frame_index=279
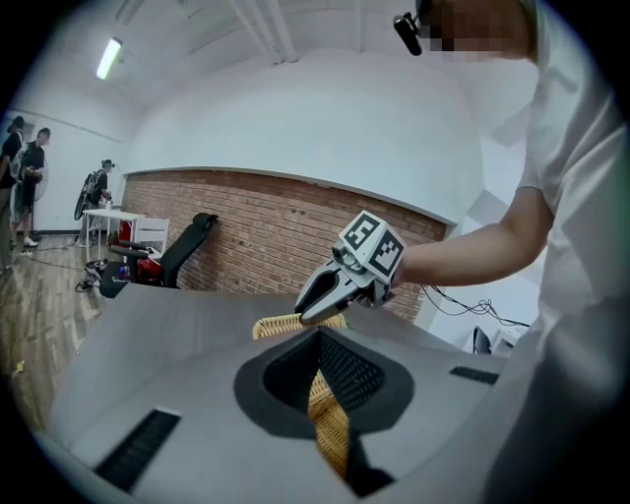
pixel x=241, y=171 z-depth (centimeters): 108.1
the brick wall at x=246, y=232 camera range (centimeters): 120.1
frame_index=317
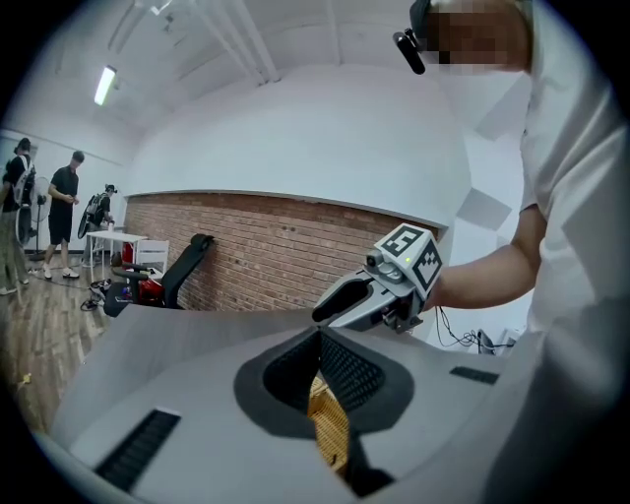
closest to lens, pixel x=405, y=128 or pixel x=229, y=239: pixel x=405, y=128
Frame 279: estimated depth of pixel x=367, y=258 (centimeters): 18.0
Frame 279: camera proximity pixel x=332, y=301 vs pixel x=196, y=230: pixel x=332, y=301
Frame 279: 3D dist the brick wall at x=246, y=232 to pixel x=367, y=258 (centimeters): 123.1
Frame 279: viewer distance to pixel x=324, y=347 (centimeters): 9.7
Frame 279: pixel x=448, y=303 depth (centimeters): 73.6
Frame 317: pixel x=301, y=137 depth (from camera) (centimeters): 98.4
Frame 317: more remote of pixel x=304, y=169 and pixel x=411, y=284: pixel x=304, y=169
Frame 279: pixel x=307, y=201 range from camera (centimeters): 109.7
